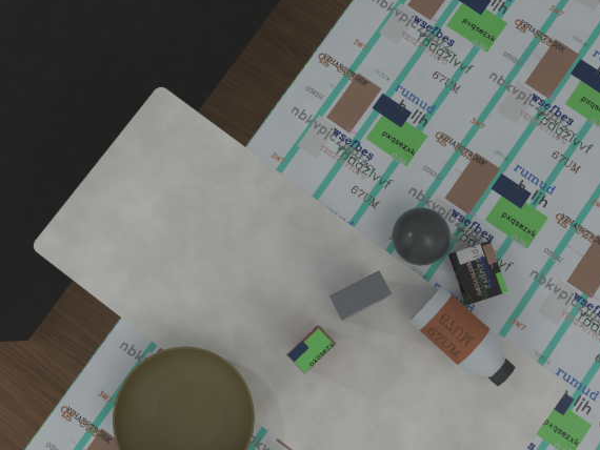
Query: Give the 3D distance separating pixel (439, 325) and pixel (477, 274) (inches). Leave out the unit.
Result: 3.2
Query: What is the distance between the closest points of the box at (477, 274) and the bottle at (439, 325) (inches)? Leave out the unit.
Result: 0.2
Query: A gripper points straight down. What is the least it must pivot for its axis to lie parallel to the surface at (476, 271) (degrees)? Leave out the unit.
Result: 90
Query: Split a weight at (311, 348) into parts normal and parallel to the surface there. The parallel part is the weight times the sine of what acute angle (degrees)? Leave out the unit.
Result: 0
